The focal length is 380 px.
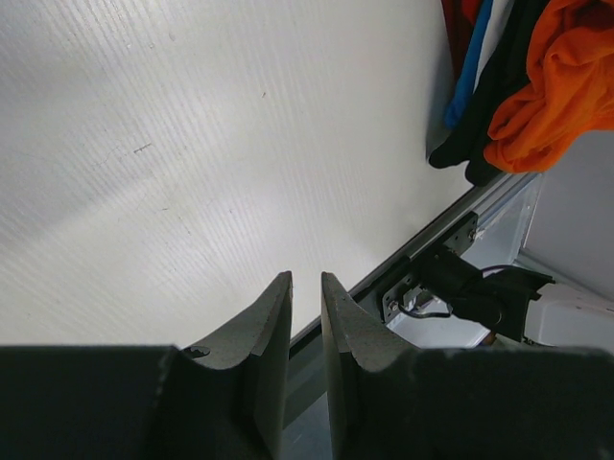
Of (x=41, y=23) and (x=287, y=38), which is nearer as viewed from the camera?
(x=41, y=23)

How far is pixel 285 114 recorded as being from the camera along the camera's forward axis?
0.265 metres

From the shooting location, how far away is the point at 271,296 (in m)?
0.113

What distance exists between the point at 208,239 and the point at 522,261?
730 mm

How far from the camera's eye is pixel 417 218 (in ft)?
1.494

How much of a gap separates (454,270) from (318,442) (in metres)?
0.368

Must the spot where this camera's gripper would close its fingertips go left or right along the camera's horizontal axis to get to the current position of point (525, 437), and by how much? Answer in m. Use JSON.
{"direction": "right", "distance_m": 0.018}

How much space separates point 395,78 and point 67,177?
0.838ft

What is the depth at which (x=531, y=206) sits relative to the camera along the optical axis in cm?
67.7

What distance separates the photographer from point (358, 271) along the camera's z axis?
43.7 centimetres

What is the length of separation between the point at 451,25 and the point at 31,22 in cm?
30.3

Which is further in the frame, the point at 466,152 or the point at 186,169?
the point at 466,152

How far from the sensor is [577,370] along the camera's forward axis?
0.099 feet

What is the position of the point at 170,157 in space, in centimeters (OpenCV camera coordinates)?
(-8.2, -5.1, 23.1)

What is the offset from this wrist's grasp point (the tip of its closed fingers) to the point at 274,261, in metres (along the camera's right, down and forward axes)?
(-0.024, 0.002, 0.190)

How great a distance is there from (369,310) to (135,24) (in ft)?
1.321

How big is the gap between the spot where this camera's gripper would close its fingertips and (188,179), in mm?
135

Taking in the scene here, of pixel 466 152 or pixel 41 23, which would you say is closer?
pixel 41 23

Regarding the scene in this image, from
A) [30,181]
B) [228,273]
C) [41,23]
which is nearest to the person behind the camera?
[41,23]

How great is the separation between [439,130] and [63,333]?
380mm

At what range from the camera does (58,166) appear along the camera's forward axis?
0.643ft

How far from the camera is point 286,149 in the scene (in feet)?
0.925

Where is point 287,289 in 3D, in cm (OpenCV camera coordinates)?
(-0.5, 1.6, 12.1)

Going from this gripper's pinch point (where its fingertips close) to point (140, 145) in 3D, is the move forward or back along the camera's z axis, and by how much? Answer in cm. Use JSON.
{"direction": "forward", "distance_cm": 6.7}

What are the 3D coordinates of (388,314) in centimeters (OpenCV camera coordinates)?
(11.8, 10.3, 51.5)

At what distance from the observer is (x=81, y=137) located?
0.196 m

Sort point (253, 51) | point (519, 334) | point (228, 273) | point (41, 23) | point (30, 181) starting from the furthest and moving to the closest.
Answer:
point (519, 334)
point (228, 273)
point (253, 51)
point (30, 181)
point (41, 23)
